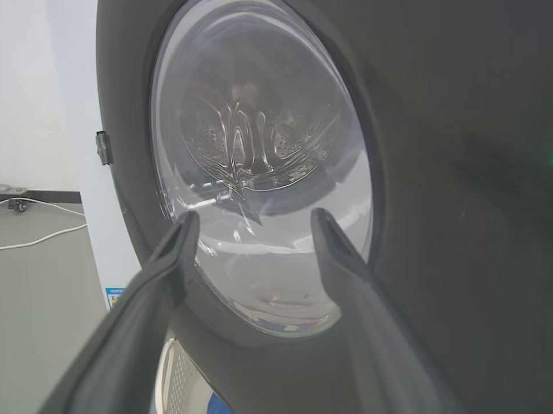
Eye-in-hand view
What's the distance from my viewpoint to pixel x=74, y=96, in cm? Its depth is about 36.6 centimetres.
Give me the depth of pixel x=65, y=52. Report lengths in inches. Close to 13.4 inches.
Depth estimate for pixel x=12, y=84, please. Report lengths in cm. I'd estimate 80.7 centimetres.
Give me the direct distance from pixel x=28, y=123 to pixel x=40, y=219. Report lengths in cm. Around 33.0 centimetres.
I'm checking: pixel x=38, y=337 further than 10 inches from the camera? yes
